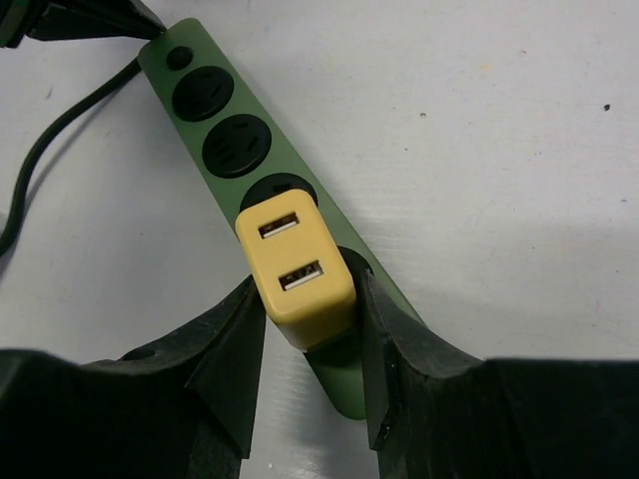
Is the yellow plug wider than 4 centimeters across? Return a boolean.
false

Work out the camera-relative left/right, up/down and forward/back move that takes the yellow plug @ 296,261 to the spot where the long green power strip @ 335,364 is. Report lengths in cm.
right by 1.2, down by 3.9 and forward by 2.6

